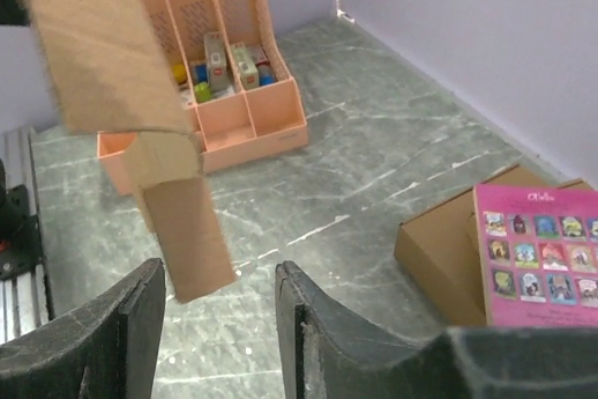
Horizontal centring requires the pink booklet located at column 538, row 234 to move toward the left.
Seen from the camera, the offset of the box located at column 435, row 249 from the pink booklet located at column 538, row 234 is 0.082 m left, 0.020 m down and 0.055 m forward.
